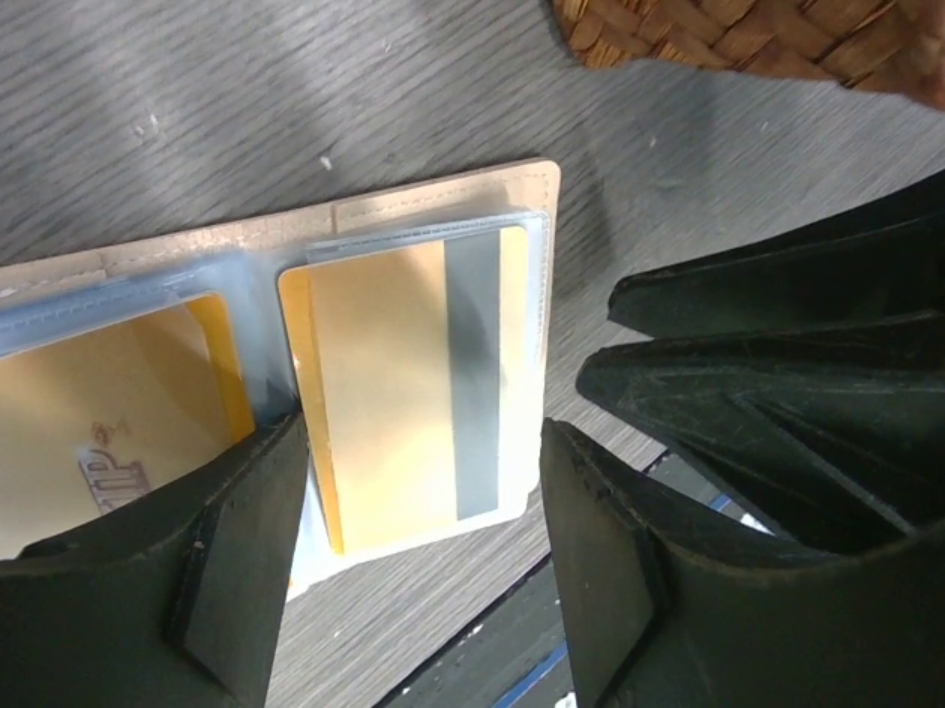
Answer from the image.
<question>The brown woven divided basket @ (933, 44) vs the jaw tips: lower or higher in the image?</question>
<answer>The brown woven divided basket @ (933, 44) is higher in the image.</answer>
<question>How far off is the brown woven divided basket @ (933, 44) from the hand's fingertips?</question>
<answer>4.4 inches in a straight line.</answer>
